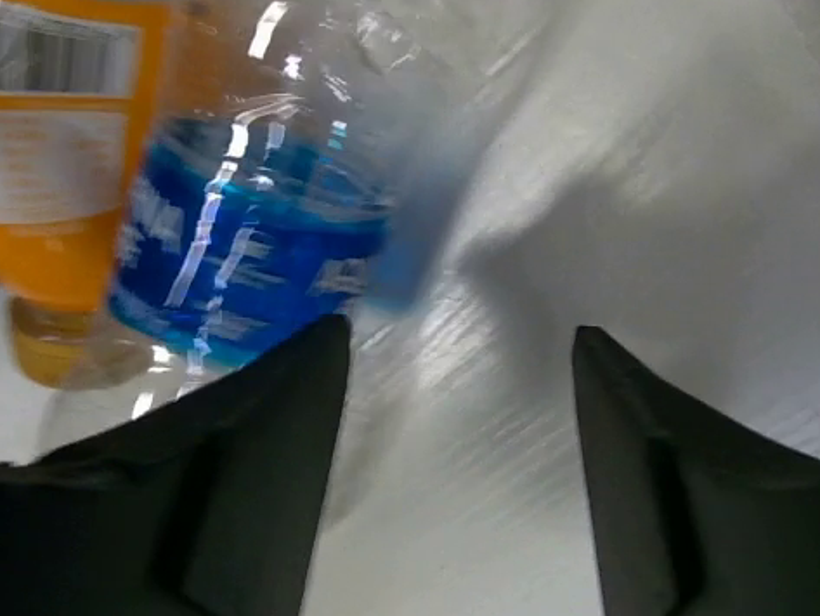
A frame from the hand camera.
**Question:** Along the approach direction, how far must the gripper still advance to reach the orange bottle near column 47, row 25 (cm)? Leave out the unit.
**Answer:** 4.0

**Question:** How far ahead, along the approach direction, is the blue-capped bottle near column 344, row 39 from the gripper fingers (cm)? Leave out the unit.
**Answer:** 8.1

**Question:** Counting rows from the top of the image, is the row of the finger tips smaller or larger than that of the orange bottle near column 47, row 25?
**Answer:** larger

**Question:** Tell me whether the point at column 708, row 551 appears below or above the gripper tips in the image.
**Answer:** below

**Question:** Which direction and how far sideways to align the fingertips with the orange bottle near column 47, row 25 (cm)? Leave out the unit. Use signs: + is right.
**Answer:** -8.2

